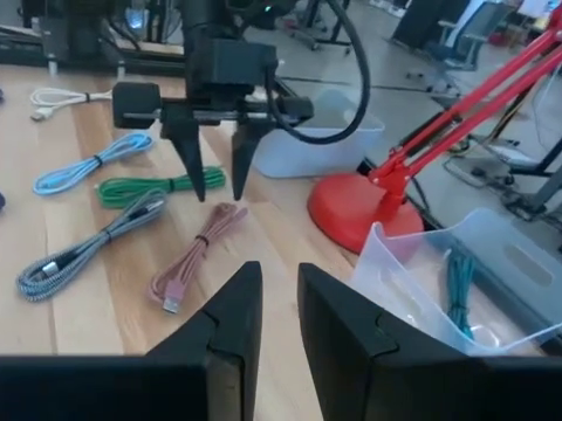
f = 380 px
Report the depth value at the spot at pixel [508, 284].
Around 441 millimeters.
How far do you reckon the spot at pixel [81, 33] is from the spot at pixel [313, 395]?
Around 628 millimeters.
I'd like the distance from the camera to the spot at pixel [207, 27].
Around 304 millimeters.
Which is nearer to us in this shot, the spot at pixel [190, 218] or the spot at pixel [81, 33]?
The spot at pixel [190, 218].
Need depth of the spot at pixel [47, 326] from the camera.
Around 267 millimeters.
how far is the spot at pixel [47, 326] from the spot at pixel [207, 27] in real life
Around 262 millimeters.
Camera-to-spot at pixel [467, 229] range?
Around 456 millimeters.
